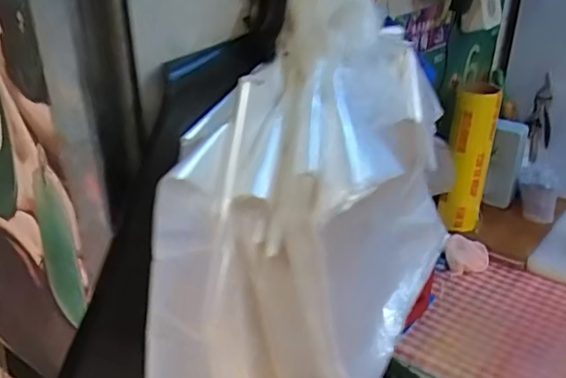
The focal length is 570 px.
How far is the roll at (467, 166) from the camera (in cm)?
114.4
